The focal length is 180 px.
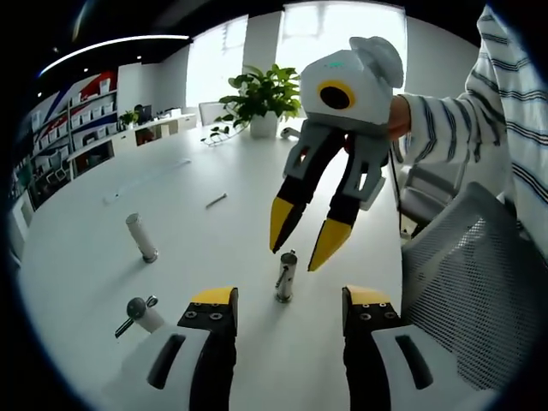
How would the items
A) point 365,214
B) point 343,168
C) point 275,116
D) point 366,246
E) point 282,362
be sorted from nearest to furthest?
point 282,362 < point 366,246 < point 365,214 < point 343,168 < point 275,116

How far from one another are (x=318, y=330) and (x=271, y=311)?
51 millimetres

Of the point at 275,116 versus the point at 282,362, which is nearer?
the point at 282,362

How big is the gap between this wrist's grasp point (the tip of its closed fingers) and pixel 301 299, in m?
0.070

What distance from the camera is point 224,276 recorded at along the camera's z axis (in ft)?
0.616

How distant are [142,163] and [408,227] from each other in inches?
77.81

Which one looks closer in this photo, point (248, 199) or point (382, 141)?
point (382, 141)

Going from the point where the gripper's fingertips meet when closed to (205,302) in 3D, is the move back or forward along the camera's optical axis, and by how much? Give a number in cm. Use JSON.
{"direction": "back", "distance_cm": 3.5}

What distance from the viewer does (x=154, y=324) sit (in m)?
0.086

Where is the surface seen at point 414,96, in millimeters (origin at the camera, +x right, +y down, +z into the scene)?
(159, -141, 150)

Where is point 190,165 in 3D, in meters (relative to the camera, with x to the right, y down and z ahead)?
(-0.278, -0.126, 0.459)

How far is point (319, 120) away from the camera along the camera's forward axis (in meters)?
0.150

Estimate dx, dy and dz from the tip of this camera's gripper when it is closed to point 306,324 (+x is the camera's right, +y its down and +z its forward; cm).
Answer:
(1.5, 5.4, 3.4)

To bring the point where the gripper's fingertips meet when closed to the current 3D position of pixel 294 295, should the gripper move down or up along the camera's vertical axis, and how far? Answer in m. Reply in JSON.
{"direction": "down", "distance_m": 0.034}

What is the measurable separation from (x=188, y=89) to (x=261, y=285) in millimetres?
4441

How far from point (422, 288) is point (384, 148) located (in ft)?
0.661

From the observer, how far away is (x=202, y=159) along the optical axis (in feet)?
1.645

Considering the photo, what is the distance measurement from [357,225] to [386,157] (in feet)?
0.572

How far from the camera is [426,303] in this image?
6.24 inches

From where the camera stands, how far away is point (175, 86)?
3007mm

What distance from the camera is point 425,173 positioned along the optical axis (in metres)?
1.123

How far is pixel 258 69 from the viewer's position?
24.29 inches

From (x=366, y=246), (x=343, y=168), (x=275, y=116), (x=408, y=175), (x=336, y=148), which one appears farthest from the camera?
(x=408, y=175)

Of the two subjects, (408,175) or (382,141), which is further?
(408,175)

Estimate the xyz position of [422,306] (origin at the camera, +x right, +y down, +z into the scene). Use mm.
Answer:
(178, 128, 161)

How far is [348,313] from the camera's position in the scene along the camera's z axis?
0.084 meters

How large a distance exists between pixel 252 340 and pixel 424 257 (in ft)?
0.819
